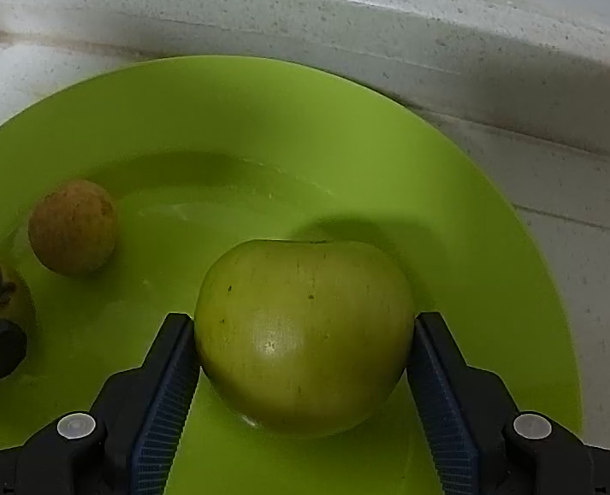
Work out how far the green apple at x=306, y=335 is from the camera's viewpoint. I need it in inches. 3.9 in
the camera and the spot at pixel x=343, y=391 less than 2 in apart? no
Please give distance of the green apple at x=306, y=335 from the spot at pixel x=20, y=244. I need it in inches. 4.3 in
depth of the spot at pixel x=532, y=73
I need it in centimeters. 14.5 cm
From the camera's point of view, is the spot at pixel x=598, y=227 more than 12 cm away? yes
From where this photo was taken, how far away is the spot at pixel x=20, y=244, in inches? 6.1 in
